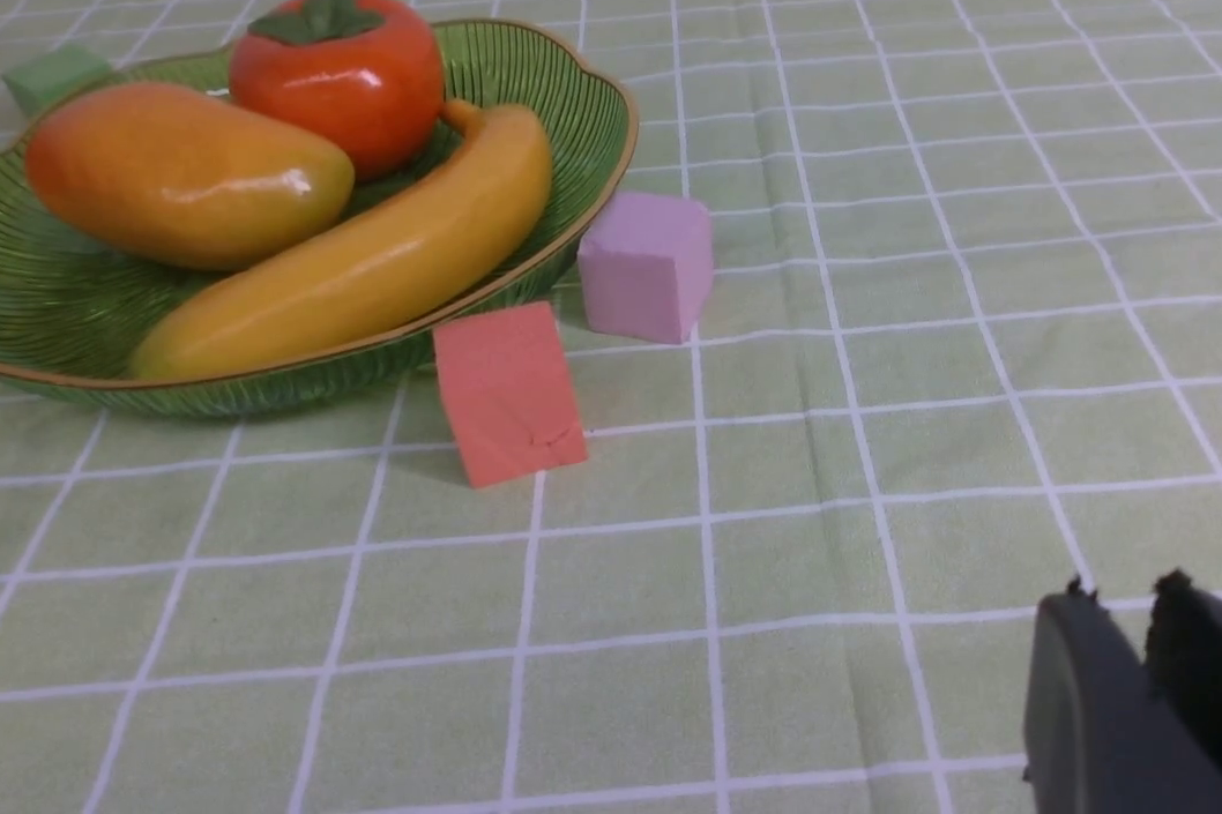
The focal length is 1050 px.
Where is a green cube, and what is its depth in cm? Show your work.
Location: (67, 67)
Edges: (13, 97), (92, 53)
Apparent size = sqrt((92 - 13)^2 + (97 - 53)^2) = 90 px
True size ≈ 3.9 cm
Depth = focal length * true size / apparent size = 1050 * 3.9 / 90 = 45.5 cm
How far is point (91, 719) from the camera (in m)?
0.257
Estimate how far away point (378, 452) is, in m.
0.320
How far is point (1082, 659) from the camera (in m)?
0.094
